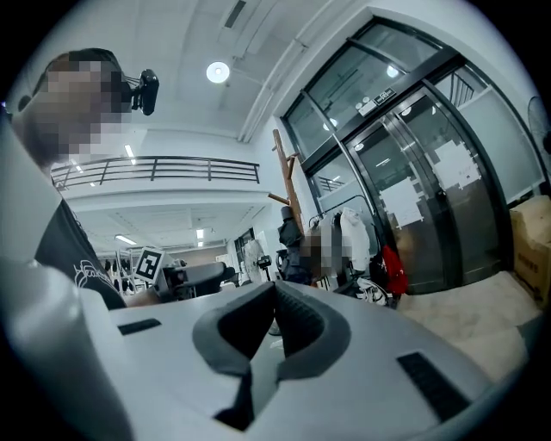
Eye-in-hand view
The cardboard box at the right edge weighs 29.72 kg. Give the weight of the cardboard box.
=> 29.72 kg
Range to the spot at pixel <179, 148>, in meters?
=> Its depth is about 2.45 meters.
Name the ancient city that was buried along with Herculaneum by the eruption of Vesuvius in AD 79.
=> Pompeii
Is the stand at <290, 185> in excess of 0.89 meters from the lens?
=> no
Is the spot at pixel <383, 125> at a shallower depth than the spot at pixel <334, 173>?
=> yes
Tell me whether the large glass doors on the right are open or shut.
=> Shut
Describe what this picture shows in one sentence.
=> A fisheye view over a grey gripper with black jaws shows a person with a blurred face on the left, a rack of hanging clothes, dark-framed glass doors and an upper-level railing in a white-walled indoor space.
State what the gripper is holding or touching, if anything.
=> Nothing
